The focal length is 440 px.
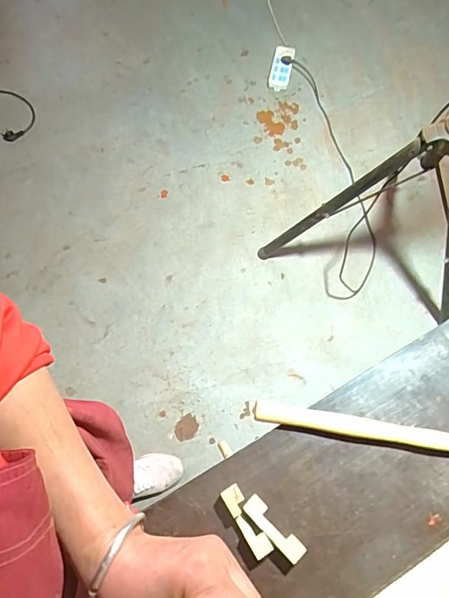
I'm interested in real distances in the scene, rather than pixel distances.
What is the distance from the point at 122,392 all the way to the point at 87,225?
578 millimetres

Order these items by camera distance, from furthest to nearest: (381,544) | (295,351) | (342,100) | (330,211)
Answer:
(342,100), (295,351), (330,211), (381,544)

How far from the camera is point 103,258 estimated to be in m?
1.436

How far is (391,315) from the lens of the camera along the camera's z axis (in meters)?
1.380

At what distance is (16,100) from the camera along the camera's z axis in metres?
1.570

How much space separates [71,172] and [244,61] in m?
0.805

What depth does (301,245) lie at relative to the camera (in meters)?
1.474

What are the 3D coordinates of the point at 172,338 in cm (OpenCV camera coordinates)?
(-16.4, 12.3, 136.7)

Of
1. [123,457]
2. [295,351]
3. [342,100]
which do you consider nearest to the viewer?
[123,457]

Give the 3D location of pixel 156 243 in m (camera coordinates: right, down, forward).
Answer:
(-0.228, -0.186, 1.464)

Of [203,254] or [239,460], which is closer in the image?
[239,460]

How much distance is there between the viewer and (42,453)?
32.4cm

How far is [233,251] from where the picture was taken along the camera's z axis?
1.449 m

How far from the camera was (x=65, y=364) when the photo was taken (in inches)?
52.71

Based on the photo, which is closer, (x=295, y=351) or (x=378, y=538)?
(x=378, y=538)

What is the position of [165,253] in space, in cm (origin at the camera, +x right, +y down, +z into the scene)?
(-19.6, -15.1, 144.9)

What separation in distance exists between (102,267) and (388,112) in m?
1.188

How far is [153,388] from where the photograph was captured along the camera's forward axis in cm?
132.0

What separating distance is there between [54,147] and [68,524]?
1471mm

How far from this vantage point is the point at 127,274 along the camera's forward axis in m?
1.408

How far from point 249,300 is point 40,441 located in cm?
110.8

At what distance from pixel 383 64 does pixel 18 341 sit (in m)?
1.797

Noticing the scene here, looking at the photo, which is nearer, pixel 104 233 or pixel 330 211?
pixel 330 211
